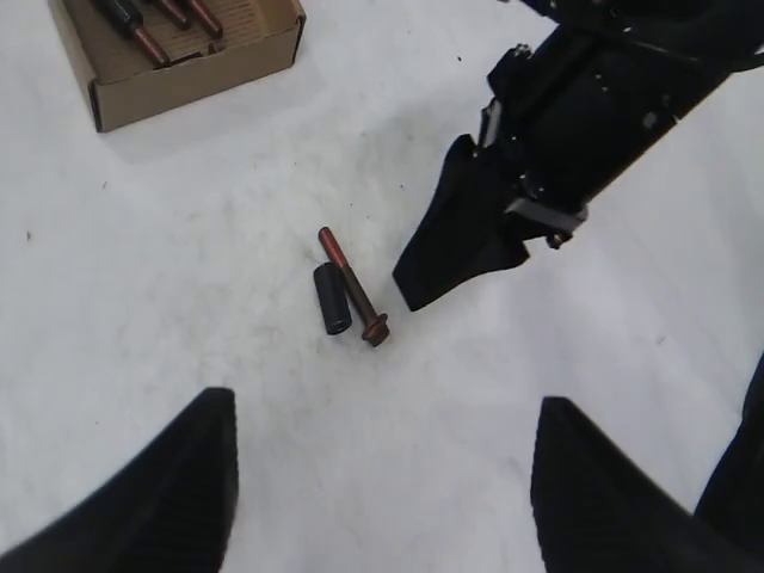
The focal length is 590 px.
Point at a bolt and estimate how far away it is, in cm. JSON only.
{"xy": [351, 288], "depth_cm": 36.4}
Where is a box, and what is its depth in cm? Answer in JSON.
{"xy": [178, 74], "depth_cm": 35.8}
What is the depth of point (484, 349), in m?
0.39
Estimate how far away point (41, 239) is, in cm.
33.9
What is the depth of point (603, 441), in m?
0.11
